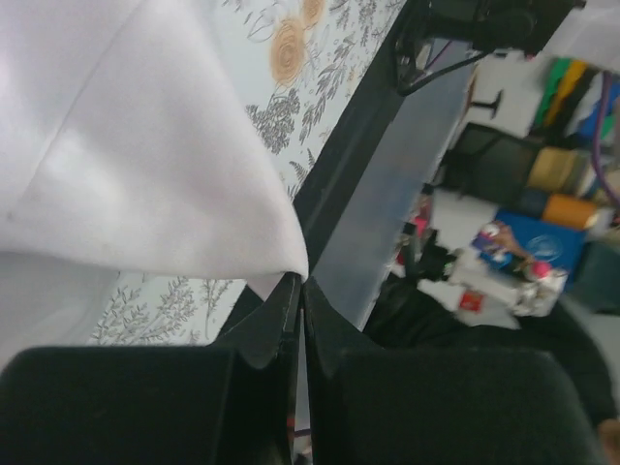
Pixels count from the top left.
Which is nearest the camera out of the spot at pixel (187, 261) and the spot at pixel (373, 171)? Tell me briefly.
The spot at pixel (187, 261), it seems.
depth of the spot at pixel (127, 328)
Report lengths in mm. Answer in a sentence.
It's roughly 219 mm from the lens.
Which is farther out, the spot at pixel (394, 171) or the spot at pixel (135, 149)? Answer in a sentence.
The spot at pixel (394, 171) is farther.
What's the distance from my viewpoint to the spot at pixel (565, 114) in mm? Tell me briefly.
Depth: 2303 mm.
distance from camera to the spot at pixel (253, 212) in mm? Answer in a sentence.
It's about 150 mm away.
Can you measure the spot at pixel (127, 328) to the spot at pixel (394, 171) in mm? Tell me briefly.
Close to 482 mm.
